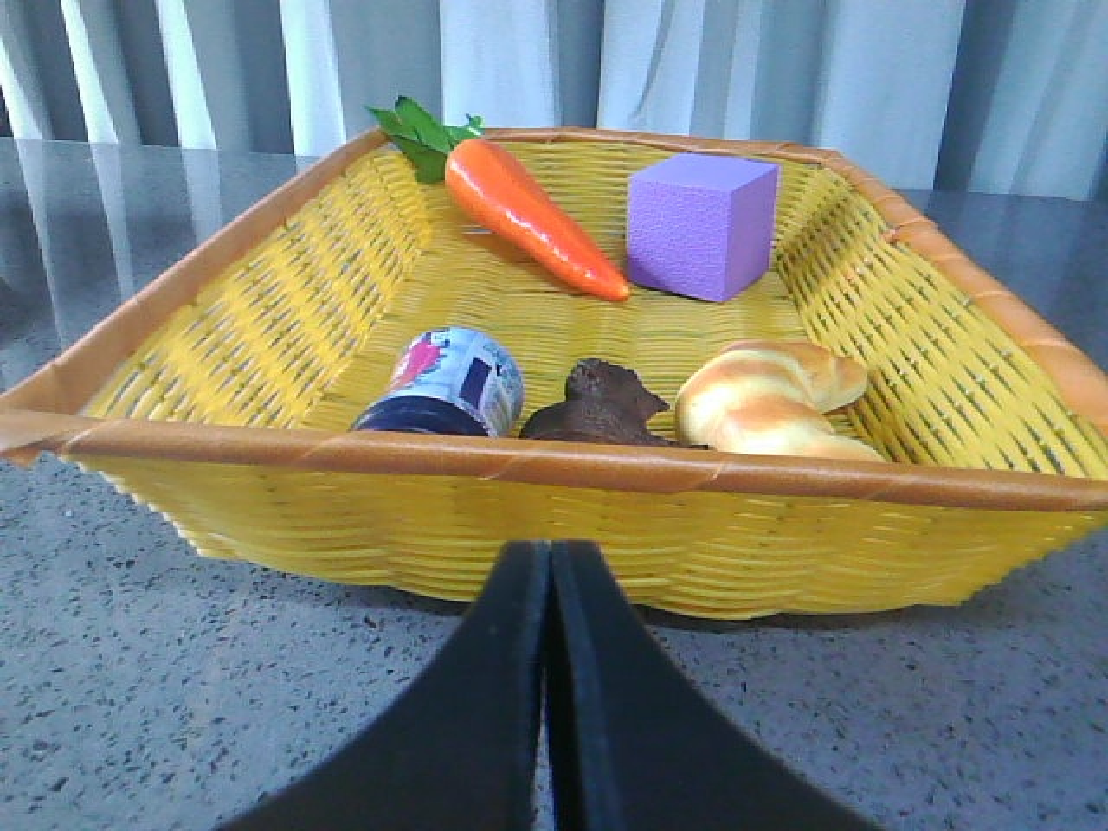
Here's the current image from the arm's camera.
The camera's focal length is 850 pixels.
<question>How wide must the gripper open to fit around the purple cube?
A. 6.8 inches B. 3.1 inches</question>
<answer>B</answer>
<question>What's the distance between the purple cube at (698, 208) and the toy carrot at (490, 182)?
A. 4.6 inches B. 2.3 inches</question>
<answer>A</answer>
<question>Let me know the depth of the croissant.
A. 6.1 inches B. 11.2 inches</question>
<answer>B</answer>
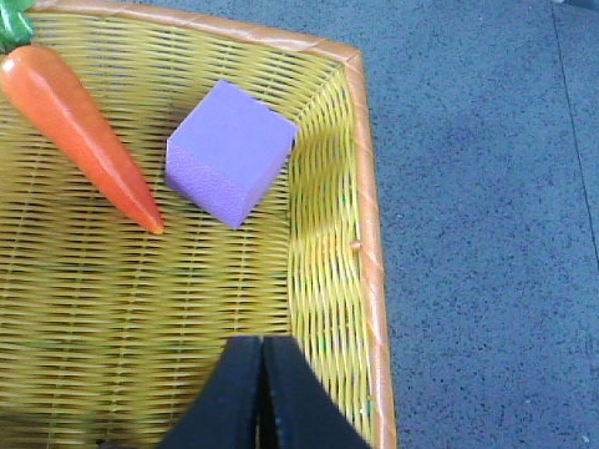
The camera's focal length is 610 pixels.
<question>What's the distance between the purple cube at (228, 151) and the toy carrot at (36, 80)?
A. 4.7 inches B. 7.0 inches C. 10.3 inches D. 15.2 inches</question>
<answer>A</answer>
<question>Let me know the depth of the toy carrot.
A. 3.6 inches B. 7.2 inches C. 14.3 inches D. 1.8 inches</question>
<answer>C</answer>
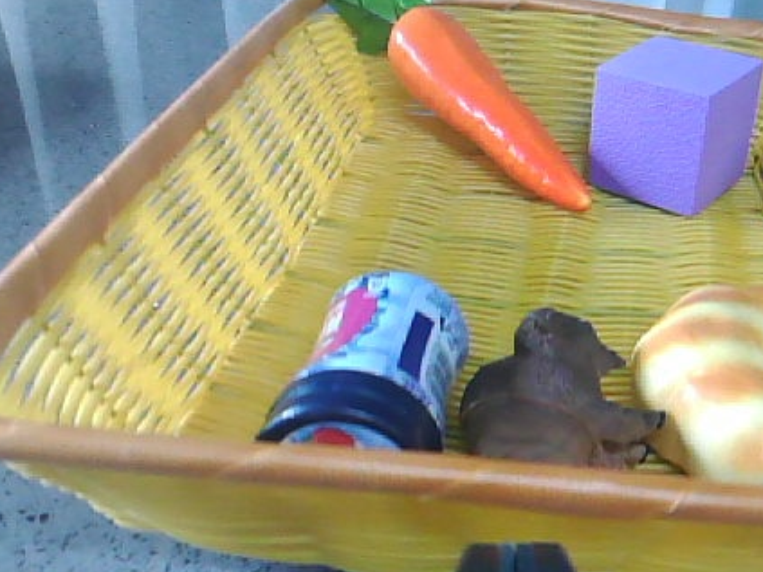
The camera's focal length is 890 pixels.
<question>What's the distance between the toy carrot at (437, 60) and the croissant at (709, 363)?
A. 9.4 inches B. 4.4 inches</question>
<answer>A</answer>
<question>Let me know the depth of the croissant.
A. 23.1 inches B. 10.9 inches C. 48.9 inches</question>
<answer>B</answer>
